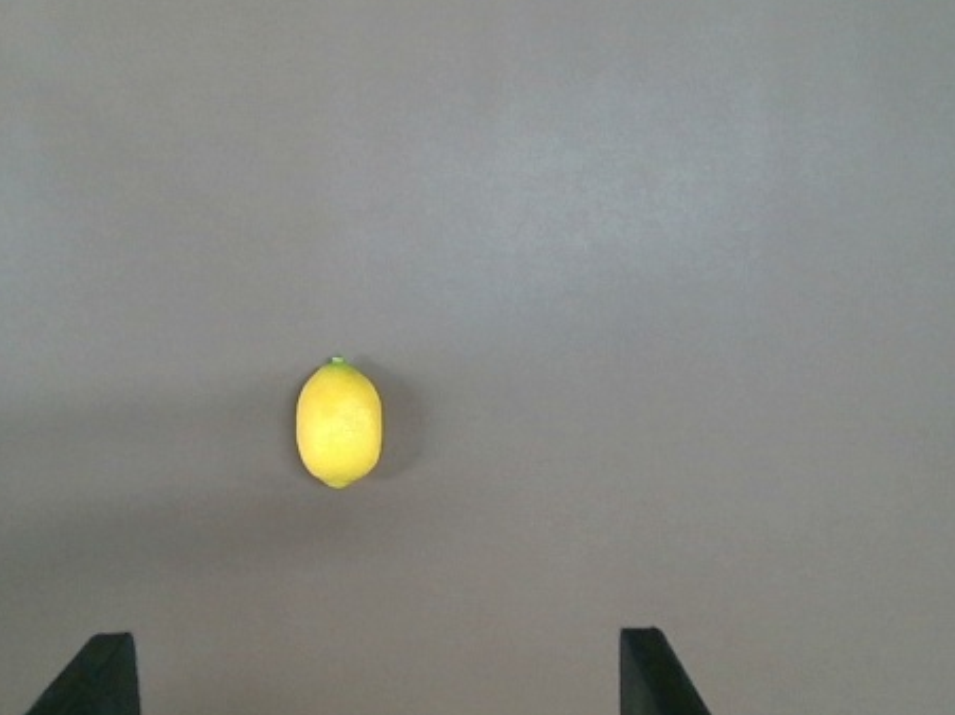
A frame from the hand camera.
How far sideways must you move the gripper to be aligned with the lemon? 5.0 cm to the left.
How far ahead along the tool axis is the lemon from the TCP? 39.5 cm.
